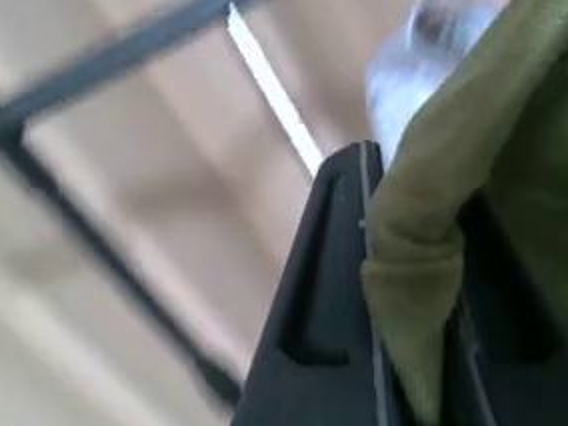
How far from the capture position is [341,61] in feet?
2.296

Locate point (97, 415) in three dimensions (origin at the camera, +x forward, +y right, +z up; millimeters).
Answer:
(1016, -282, -307)

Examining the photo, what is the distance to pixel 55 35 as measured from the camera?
0.666 metres

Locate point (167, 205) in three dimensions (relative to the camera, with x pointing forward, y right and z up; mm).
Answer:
(792, -139, 9)

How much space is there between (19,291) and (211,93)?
0.368 m

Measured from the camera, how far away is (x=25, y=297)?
0.862m

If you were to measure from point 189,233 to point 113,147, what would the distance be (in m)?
0.148

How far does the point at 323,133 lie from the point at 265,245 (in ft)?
0.703

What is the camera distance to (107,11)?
2.188 feet

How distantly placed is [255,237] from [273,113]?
0.701ft

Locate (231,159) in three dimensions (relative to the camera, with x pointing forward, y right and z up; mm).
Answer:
(785, -63, 64)

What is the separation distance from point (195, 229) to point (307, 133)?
0.198 meters

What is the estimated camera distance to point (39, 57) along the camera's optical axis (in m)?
0.672

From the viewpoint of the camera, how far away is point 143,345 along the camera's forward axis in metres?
0.929

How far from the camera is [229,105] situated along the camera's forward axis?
72.7cm

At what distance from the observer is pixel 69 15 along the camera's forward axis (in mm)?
662

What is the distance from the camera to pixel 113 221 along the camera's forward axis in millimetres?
765
